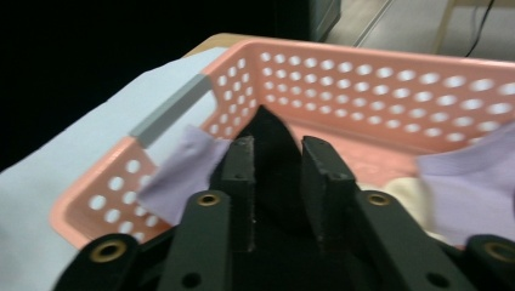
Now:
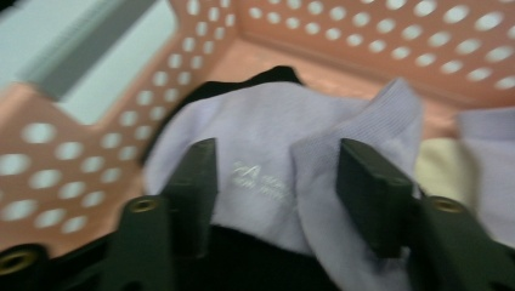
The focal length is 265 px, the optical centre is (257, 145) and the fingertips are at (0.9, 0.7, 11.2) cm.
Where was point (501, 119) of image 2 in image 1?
[447, 159]
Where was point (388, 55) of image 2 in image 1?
[365, 121]
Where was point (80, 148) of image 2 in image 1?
[151, 180]
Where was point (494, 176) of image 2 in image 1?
[444, 200]
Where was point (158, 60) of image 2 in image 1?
[203, 128]
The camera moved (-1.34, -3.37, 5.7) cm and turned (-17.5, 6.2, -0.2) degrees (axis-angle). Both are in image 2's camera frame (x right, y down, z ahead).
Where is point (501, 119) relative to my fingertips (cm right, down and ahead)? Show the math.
Match in image 1: (447, 159)
Lens distortion: small
With the camera's turn undone = (447, 159) rotated by (17.5, -6.2, 0.2) degrees = (411, 79)
Shift in x = 411 - 501 = -90 px
Pixels from centre = 411 - 257 = 154 px
Depth = (focal length * move right - pixels from centre * move ahead) / shift = (265 * (-1.34) - 154 * 5.7) / (-90) = (-355.1 - 877.8) / (-90) = -1232.9 / (-90) = 13.7 cm
Right of the camera = (x - centre x) * depth / focal length = (501 - 257) * 13.7 / 265 = 12.6 cm
Down from the camera = (y - centre y) * depth / focal length = (119 - 145) * 13.7 / 265 = -1.3 cm
From the fingertips = (right, down, depth) - fingertips = (12.6, -1.3, 13.7) - (0.9, 0.7, 11.2) = (11.7, -2.0, 2.5) cm
If I closed now, would that point be between the fingertips? no
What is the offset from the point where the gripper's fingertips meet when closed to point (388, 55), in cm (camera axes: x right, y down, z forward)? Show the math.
Match in image 1: (365, 121)
Lens distortion: small
With the camera's turn undone = (365, 121) rotated by (17.5, -6.2, 0.2) degrees = (340, 37)
Shift in x = 340 - 388 = -48 px
Pixels from centre = 340 - 257 = 83 px
Depth = (focal length * move right - pixels from centre * move ahead) / shift = (265 * (-1.34) - 83 * 5.7) / (-48) = (-355.1 - 473.1) / (-48) = -828.2 / (-48) = 17.3 cm
Right of the camera = (x - centre x) * depth / focal length = (388 - 257) * 17.3 / 265 = 8.6 cm
Down from the camera = (y - centre y) * depth / focal length = (55 - 145) * 17.3 / 265 = -5.9 cm
From the fingertips = (right, down, depth) - fingertips = (8.6, -5.9, 17.3) - (0.9, 0.7, 11.2) = (7.7, -6.6, 6.1) cm
If I closed now, would that point be between the fingertips? no
